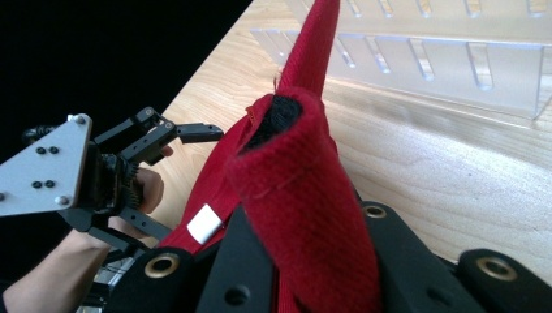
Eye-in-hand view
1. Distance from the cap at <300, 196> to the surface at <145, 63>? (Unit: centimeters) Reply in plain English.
90.0 centimetres
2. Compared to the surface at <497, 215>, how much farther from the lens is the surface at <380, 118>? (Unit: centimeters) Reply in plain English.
Just about 8.4 centimetres.
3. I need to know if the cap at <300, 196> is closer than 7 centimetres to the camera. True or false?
true
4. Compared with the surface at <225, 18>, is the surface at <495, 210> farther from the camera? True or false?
false
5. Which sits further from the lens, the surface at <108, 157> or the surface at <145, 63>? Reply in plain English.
The surface at <145, 63> is the farther one.
